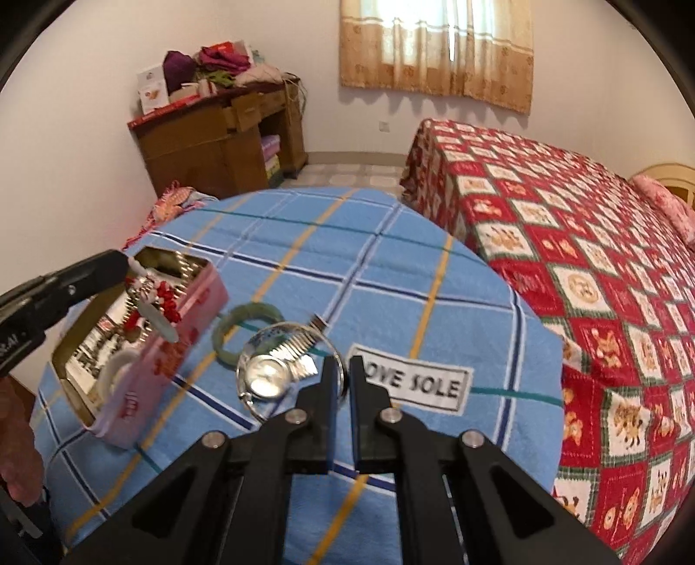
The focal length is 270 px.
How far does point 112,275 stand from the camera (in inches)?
4.13

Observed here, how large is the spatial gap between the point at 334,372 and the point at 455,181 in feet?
1.798

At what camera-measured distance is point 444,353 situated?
0.188 meters

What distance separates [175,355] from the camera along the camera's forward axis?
19.9 centimetres

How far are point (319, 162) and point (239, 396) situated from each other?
7.479 feet

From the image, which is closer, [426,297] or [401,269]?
[426,297]

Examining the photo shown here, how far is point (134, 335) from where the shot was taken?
22.8 cm

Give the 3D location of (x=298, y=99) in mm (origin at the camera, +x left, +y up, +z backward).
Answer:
(316, 1512, -1619)

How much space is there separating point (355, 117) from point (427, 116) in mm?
574

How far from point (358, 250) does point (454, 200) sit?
36.1cm

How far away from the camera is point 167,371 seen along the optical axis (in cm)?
19.0

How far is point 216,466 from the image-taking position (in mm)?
54

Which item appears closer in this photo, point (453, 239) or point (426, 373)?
point (426, 373)

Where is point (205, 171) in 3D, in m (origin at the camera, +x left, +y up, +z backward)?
(0.640, 0.598, -1.054)

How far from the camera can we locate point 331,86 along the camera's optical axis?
61.83 inches

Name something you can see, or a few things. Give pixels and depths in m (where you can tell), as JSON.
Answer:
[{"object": "clear ring", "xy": [344, 377]}, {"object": "round table", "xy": [391, 270], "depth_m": 0.257}, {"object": "brown cabinet", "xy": [217, 144], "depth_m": 0.948}, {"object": "green jade bangle", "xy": [243, 326]}, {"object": "pink tin", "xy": [174, 348]}, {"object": "bed", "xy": [587, 261]}]

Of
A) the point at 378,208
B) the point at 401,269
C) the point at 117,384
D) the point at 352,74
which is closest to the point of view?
the point at 117,384

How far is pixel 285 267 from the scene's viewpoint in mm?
279
